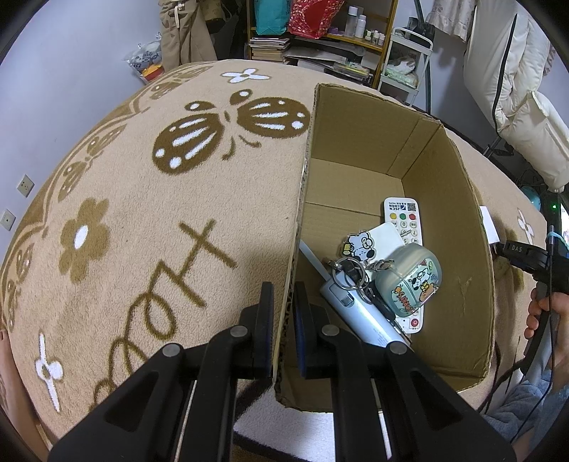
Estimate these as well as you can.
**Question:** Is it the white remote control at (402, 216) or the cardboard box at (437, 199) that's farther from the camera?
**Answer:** the white remote control

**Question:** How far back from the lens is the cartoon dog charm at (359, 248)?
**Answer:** about 18.7 centimeters

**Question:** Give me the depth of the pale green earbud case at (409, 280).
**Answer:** about 14.5 centimeters

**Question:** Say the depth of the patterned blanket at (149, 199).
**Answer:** about 23.1 centimeters

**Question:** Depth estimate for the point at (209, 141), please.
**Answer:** about 27.3 centimeters

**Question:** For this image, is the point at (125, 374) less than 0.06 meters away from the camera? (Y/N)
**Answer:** N

